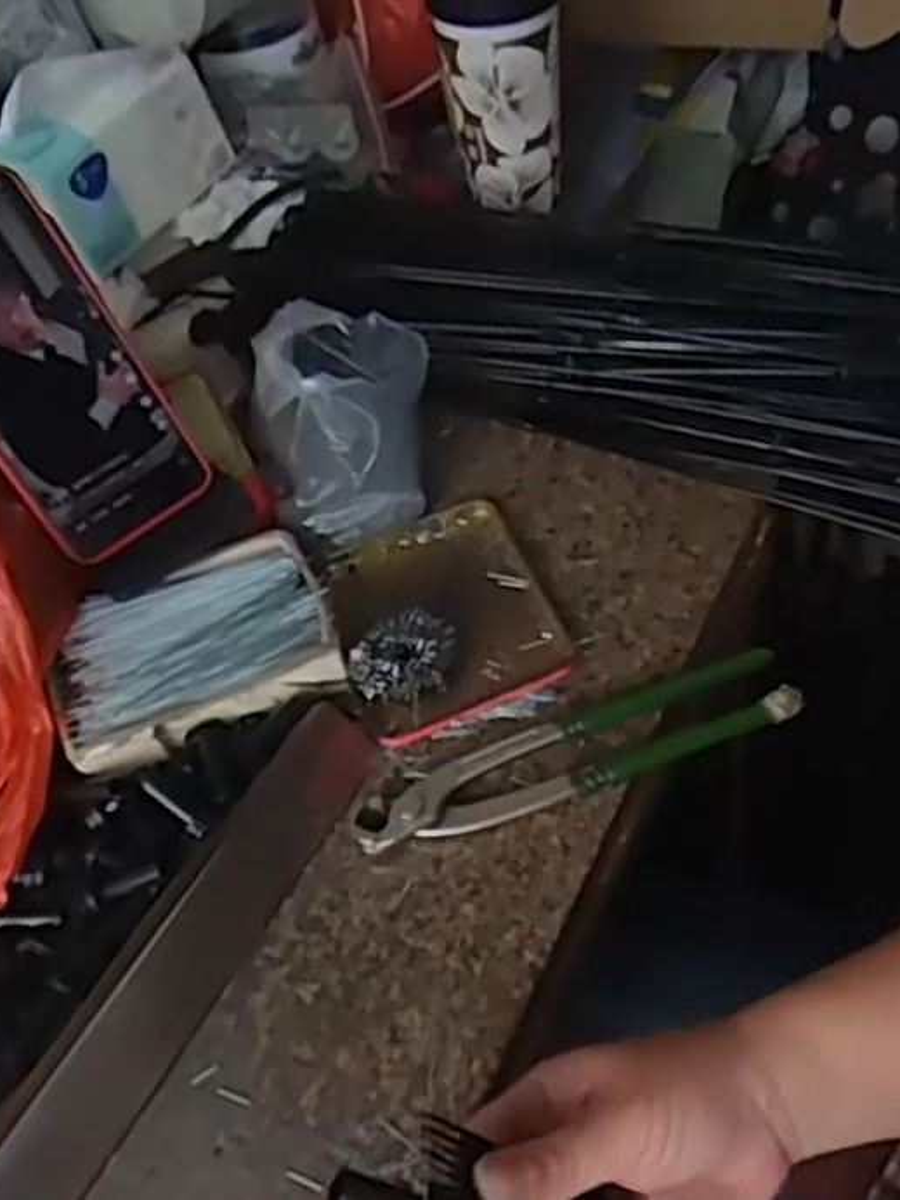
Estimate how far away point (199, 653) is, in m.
0.501
